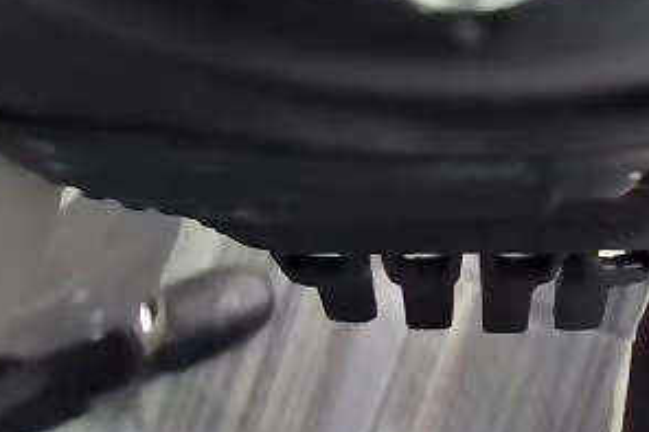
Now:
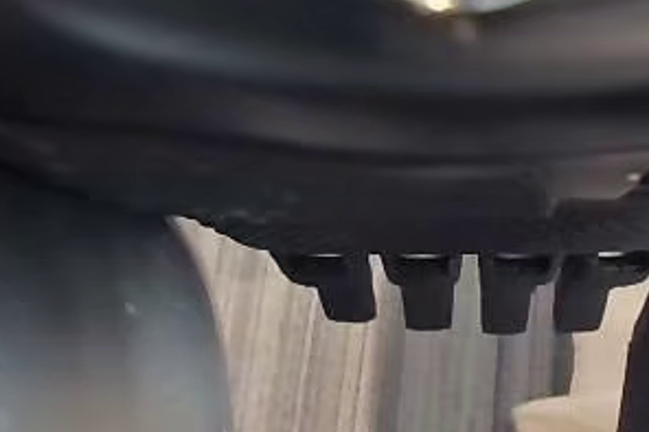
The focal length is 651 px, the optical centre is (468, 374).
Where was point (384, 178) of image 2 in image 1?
on the gripper
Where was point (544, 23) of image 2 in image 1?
moved
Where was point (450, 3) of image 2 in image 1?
moved
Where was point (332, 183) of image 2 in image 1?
on the gripper
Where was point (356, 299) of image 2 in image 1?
on the gripper
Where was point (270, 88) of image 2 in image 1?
on the gripper
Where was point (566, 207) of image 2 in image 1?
on the gripper
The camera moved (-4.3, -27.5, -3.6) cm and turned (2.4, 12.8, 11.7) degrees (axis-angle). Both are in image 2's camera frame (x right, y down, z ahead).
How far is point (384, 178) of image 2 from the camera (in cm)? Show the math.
Same point in image 1: it moves with the camera, so can't triangulate
Depth ≈ 6.2 cm
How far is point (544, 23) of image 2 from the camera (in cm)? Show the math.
Same point in image 1: it moved, so can't triangulate
Depth ≈ 4.5 cm
